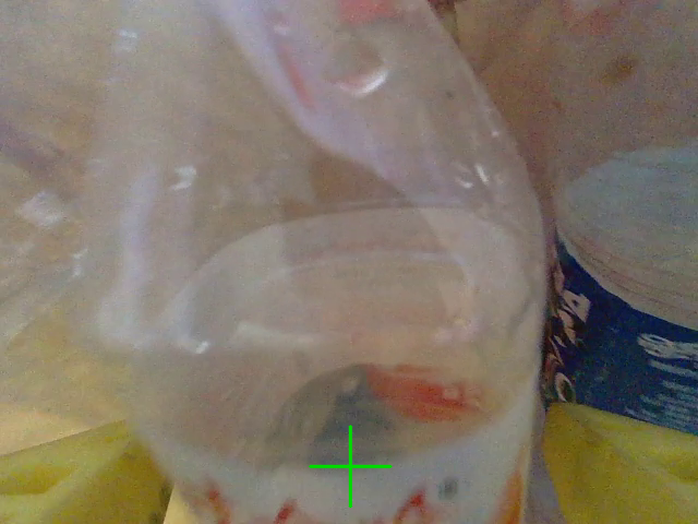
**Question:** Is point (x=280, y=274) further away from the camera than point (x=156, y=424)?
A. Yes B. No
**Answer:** A. Yes

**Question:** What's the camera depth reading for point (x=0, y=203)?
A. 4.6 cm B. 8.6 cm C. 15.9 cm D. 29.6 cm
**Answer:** D. 29.6 cm

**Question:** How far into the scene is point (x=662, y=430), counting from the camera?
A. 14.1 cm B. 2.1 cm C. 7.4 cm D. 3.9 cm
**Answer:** C. 7.4 cm

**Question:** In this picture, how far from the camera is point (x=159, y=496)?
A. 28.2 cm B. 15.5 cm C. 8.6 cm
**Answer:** C. 8.6 cm

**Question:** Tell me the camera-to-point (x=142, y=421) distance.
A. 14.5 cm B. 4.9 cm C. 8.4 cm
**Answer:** C. 8.4 cm

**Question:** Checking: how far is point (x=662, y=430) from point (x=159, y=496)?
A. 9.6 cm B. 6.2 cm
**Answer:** A. 9.6 cm

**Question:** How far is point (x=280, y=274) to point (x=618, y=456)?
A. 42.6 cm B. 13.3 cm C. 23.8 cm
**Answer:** C. 23.8 cm

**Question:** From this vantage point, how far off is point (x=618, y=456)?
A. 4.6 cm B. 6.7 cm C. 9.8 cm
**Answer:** B. 6.7 cm

